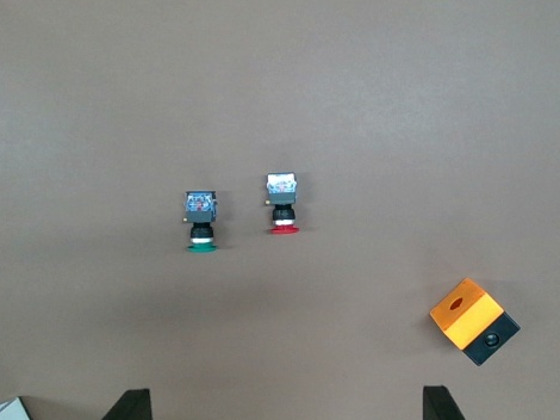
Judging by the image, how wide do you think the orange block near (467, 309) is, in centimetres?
Something like 6.9 centimetres.
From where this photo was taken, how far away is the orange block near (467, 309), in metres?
Its depth is about 0.564 metres.
